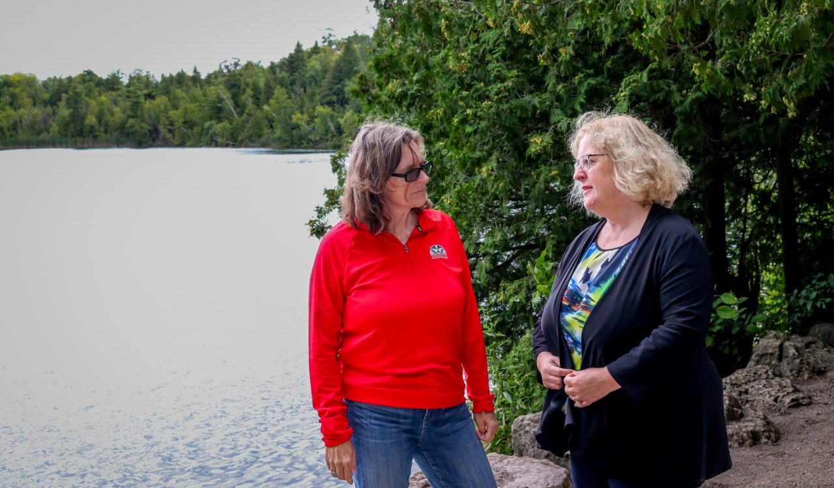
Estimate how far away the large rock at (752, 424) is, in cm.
401.2
